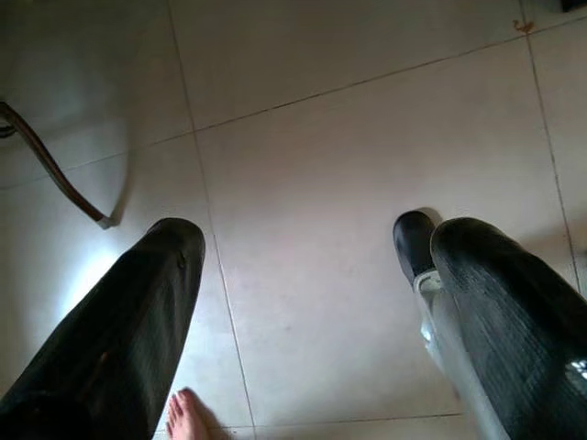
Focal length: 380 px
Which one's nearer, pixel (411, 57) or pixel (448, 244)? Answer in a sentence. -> Comparing pixel (411, 57) with pixel (448, 244), the nearer to the camera is pixel (448, 244).
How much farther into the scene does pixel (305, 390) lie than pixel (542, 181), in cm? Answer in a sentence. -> The additional distance from the camera to pixel (305, 390), beyond pixel (542, 181), is 10.6 cm.
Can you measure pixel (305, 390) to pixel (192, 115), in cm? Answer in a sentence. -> Taking depth into account, pixel (305, 390) and pixel (192, 115) are 54.6 cm apart.
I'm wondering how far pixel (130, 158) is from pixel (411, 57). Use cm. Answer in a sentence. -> Measured in 3D, the distance from pixel (411, 57) to pixel (130, 158) is 55.1 cm.
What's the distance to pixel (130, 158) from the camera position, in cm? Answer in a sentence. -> Pixel (130, 158) lies at roughly 73.2 cm from the camera.
